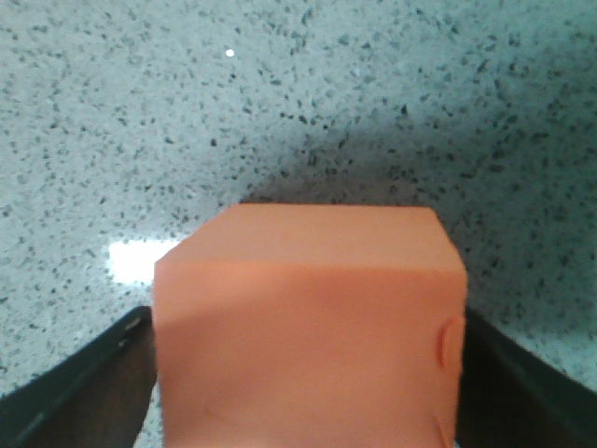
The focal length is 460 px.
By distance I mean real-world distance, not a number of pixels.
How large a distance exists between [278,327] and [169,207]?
0.078 meters

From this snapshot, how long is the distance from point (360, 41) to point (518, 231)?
74 mm

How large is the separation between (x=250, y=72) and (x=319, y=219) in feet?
0.173

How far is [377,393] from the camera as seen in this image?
90 mm

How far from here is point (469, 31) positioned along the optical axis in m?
0.131

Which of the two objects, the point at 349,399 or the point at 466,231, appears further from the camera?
the point at 466,231

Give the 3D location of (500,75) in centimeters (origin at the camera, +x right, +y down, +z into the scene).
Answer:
(5.8, -3.9, 13.2)

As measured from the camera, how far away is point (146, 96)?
148 mm

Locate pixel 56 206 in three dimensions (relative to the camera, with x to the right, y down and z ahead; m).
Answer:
(-0.083, -0.002, 0.160)

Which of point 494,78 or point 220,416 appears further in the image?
point 494,78

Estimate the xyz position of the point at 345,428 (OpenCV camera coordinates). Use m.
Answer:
(0.010, 0.043, 0.093)

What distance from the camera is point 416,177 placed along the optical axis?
5.54 inches

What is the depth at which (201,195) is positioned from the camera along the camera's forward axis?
0.498 feet

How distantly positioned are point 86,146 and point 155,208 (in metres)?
0.031

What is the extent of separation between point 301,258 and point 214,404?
3.6 centimetres

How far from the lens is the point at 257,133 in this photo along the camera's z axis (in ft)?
0.476

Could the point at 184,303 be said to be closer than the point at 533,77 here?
Yes

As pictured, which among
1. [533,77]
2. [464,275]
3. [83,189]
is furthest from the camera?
[83,189]

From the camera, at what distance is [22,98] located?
154mm

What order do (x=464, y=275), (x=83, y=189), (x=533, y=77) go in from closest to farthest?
(x=464, y=275)
(x=533, y=77)
(x=83, y=189)

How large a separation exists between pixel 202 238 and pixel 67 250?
80 mm

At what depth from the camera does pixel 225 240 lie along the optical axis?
0.105 m

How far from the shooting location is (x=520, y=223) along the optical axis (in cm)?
13.9
